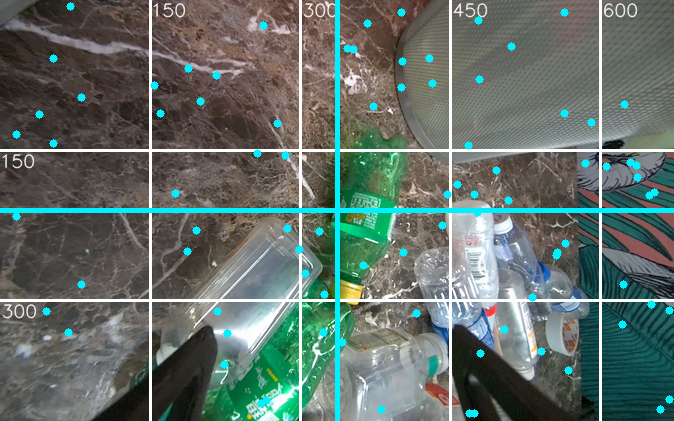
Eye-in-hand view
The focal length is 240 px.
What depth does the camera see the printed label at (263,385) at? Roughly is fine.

17 centimeters

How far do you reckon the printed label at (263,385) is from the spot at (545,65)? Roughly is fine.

31 centimeters

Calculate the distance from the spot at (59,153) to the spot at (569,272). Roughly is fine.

87 centimeters

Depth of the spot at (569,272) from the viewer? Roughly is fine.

56 centimeters

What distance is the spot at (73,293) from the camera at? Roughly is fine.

16 centimeters

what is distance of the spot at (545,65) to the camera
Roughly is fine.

19 centimeters

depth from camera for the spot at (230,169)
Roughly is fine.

21 centimeters

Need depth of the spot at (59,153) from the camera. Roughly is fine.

16 centimeters

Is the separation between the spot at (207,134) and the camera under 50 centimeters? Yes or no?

yes

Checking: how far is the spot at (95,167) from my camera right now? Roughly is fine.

17 centimeters

